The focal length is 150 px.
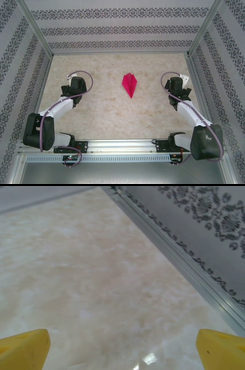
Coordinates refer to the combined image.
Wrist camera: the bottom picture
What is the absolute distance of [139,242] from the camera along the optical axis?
32.4 centimetres

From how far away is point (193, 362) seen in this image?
0.213 metres

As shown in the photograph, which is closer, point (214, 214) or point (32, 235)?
point (214, 214)

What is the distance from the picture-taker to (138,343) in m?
0.221

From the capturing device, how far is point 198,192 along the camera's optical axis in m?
0.296

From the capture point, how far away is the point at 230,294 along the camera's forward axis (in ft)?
0.925

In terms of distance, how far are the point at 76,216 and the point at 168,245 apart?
0.725 feet

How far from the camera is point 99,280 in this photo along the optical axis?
271 millimetres

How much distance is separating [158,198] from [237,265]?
251mm

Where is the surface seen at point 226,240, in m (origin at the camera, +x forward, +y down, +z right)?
(0.278, -0.072, 0.194)

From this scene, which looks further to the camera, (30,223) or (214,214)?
(30,223)

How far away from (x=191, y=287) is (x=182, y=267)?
0.149 ft

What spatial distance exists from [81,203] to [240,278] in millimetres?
386

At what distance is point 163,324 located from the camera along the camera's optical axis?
0.783 ft

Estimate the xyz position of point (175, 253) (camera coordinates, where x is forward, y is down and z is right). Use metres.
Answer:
(0.314, -0.053, 0.110)

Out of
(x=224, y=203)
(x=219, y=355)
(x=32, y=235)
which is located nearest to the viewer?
(x=219, y=355)

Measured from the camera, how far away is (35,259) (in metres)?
0.281

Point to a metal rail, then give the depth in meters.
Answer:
(180,258), 0.308 meters
